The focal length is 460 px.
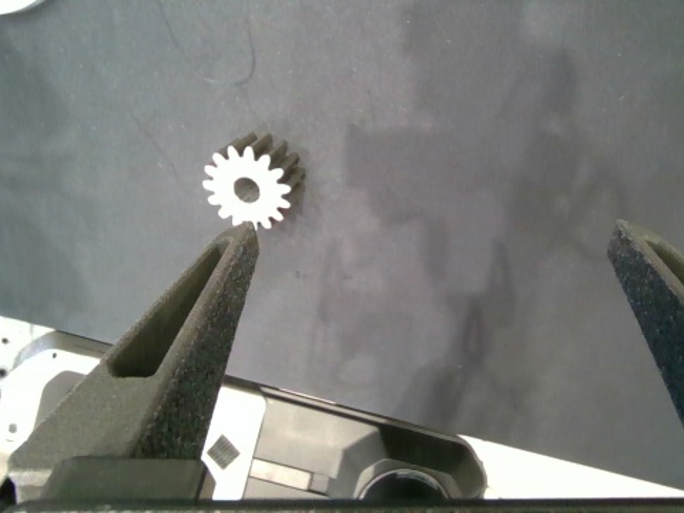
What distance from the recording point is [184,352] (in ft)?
0.280

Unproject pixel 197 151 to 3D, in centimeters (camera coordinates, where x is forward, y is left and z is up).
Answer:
(29.3, 8.7, 6.4)

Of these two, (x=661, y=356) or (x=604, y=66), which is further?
(x=604, y=66)

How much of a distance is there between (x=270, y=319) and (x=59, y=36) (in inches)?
8.36

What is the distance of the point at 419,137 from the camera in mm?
257

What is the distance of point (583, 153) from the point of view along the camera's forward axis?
24.0cm

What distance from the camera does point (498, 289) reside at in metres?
0.294

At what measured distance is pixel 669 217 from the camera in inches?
9.68

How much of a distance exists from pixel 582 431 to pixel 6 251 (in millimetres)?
453

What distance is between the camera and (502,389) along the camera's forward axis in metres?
0.334

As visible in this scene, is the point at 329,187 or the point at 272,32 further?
the point at 329,187

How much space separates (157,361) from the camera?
0.091m

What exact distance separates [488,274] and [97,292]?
289mm

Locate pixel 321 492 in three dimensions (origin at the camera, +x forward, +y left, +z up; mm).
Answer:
(453, 19, -230)

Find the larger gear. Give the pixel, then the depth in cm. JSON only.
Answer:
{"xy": [252, 181], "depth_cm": 27.5}

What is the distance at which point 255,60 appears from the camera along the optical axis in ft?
0.845

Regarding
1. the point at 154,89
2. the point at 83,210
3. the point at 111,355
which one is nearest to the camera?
the point at 111,355

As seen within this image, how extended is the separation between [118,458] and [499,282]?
26.1cm
